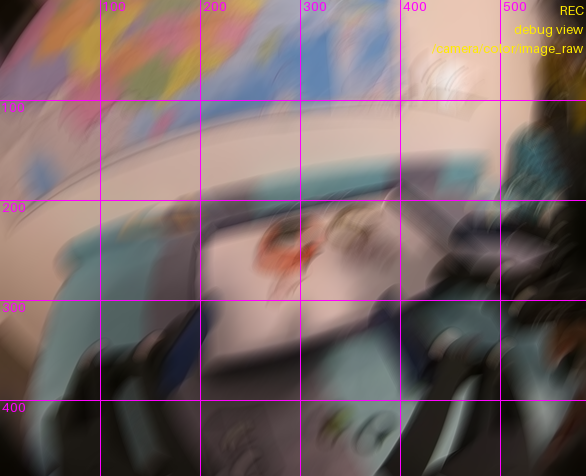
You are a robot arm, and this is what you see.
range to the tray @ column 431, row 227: 0.26 metres
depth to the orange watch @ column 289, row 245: 0.29 metres
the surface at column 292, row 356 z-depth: 0.16 metres
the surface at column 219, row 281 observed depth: 0.25 metres
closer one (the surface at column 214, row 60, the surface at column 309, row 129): The surface at column 214, row 60
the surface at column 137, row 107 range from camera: 0.23 metres
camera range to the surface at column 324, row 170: 0.37 metres
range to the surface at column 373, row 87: 0.31 metres
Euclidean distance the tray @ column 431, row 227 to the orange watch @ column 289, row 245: 0.19 metres
